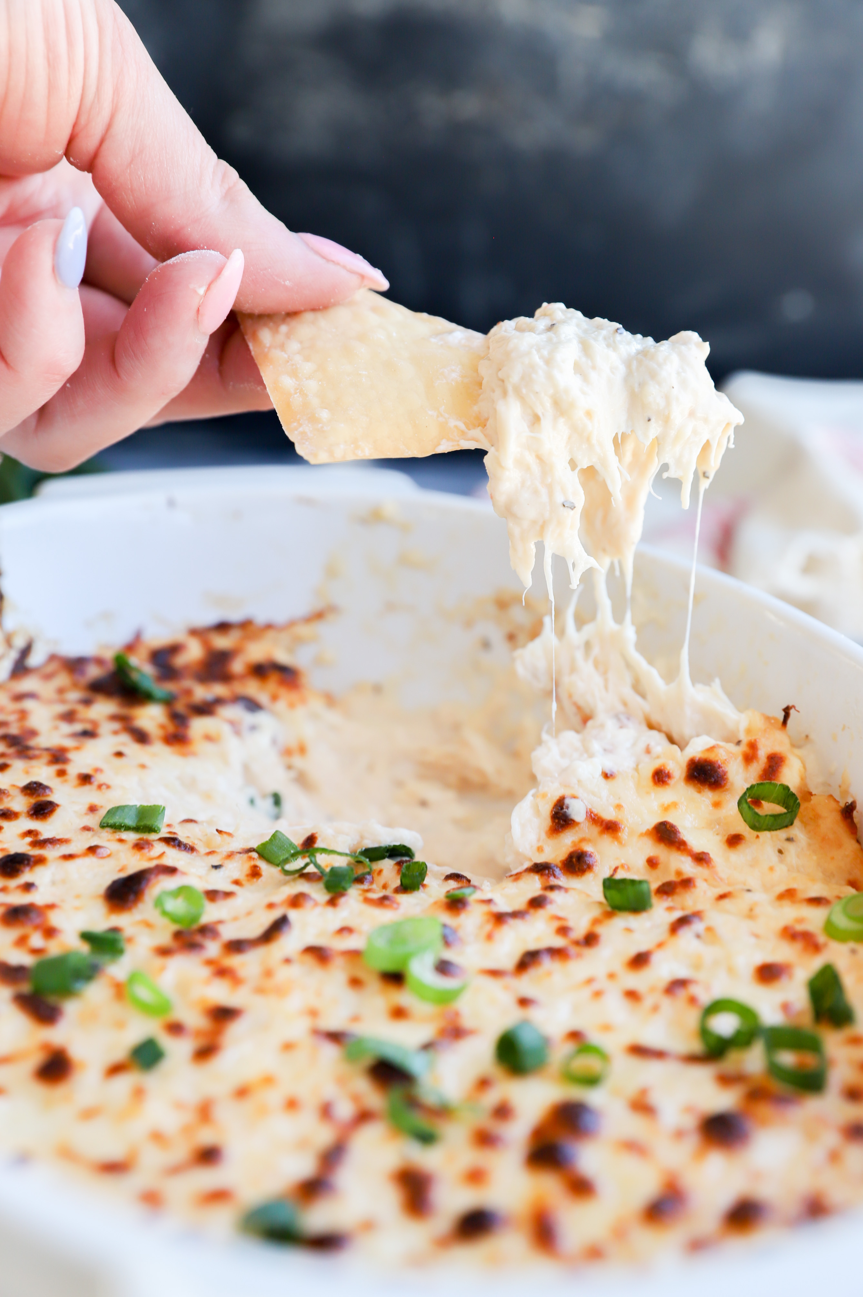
How far apart, point to point, are the sliced green onion located at column 389, row 1055 and the point at column 410, row 368? Answer: About 126 millimetres
how far away is the green onion ring located at column 402, row 942 from the tortilla chip located at column 370, row 379 Answer: About 104 millimetres
Give me the range from the camera to the green onion ring located at column 402, row 942. Answer: About 226 millimetres
Are the camera and the point at column 647, row 1013 separated by more than 300 millimetres? Answer: No
Depth check: which is nearer the camera, the sliced green onion located at column 389, row 1055 or the tortilla chip located at column 370, row 379? Answer: The sliced green onion
